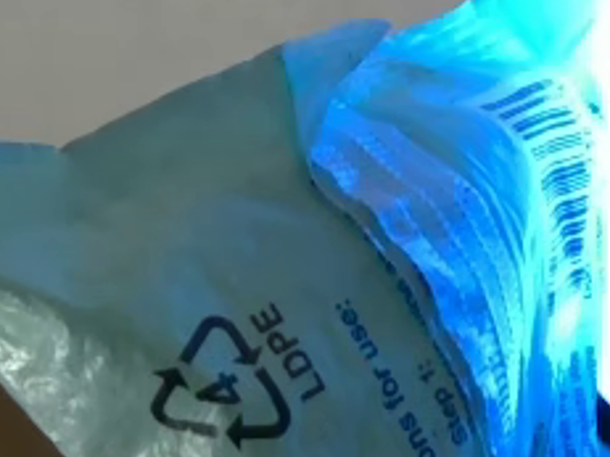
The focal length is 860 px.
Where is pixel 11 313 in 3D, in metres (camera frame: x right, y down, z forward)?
(-0.024, 0.007, 0.075)

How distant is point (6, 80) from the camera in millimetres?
467

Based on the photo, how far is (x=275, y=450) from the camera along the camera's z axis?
7.0 cm

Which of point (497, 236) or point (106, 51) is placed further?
point (106, 51)

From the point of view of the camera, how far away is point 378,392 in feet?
0.24

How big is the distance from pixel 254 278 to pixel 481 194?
27mm

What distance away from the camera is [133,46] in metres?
0.38

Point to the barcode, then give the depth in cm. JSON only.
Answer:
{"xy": [550, 136], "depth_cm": 9.9}

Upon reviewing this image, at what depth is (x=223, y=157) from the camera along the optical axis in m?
0.09

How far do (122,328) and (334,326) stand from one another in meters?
0.02

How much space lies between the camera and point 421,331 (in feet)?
0.25

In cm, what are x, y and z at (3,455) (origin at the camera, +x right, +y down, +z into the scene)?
(-28.6, 21.9, 84.0)

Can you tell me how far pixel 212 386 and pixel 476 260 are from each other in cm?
2.9

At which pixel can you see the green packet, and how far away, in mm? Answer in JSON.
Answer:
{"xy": [281, 379], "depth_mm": 73}

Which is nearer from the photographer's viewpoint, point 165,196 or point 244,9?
point 165,196

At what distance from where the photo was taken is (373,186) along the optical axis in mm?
84

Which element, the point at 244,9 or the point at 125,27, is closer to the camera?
the point at 244,9

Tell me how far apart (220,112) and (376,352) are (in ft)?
0.10

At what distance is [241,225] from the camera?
0.08m
